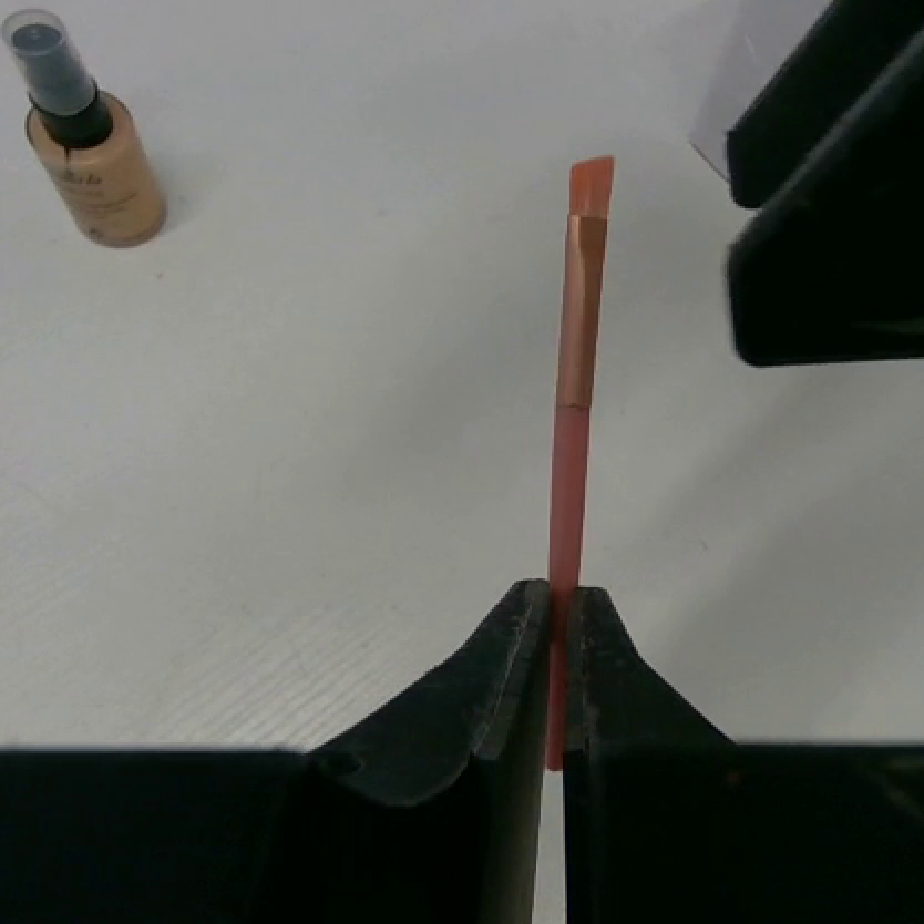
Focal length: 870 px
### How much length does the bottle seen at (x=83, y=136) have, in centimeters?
about 9.1 cm

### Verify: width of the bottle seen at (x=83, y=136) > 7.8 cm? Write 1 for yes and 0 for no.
0

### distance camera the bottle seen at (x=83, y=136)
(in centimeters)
about 30.7 cm

